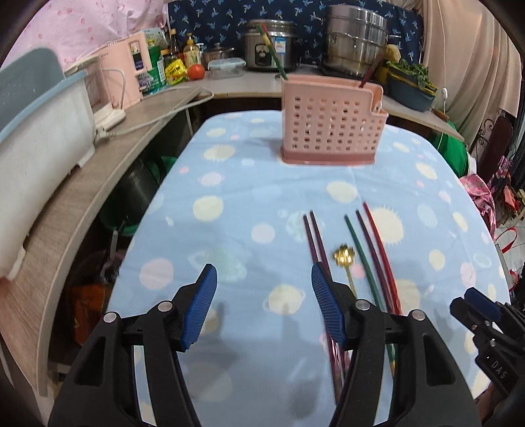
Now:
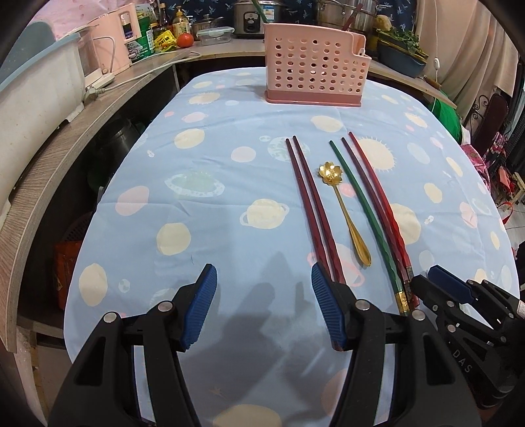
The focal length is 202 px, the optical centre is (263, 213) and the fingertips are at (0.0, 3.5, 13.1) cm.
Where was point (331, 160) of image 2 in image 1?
[345, 240]
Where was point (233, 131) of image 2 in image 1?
[251, 203]
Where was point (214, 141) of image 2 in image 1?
[234, 215]
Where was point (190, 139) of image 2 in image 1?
[209, 208]
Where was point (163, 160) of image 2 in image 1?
[183, 231]
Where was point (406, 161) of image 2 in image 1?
[415, 228]
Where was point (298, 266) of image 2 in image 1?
[309, 338]
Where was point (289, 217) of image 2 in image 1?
[305, 302]
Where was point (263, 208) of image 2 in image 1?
[283, 294]
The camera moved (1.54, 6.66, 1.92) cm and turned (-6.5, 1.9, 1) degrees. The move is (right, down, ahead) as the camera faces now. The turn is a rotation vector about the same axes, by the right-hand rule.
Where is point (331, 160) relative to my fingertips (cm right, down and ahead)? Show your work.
Match in image 1: (345, 240)
Lens distortion: too large to triangulate
Estimated depth ≈ 22.9 cm
Right of the camera ≈ 8.3 cm
Down from the camera ≈ -6.4 cm
Offset = (right, down, depth) − fingertips = (8.3, -6.4, 22.9) − (0.0, 3.5, 13.1) = (8.3, -9.9, 9.8) cm
Would the fingertips close on that exact spot? no
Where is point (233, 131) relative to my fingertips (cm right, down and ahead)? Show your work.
Match in image 1: (251, 203)
Lens distortion: too large to triangulate
Estimated depth ≈ 26.3 cm
Right of the camera ≈ -4.2 cm
Down from the camera ≈ -11.3 cm
Offset = (right, down, depth) − fingertips = (-4.2, -11.3, 26.3) − (0.0, 3.5, 13.1) = (-4.2, -14.8, 13.2) cm
Would the fingertips close on that exact spot? no
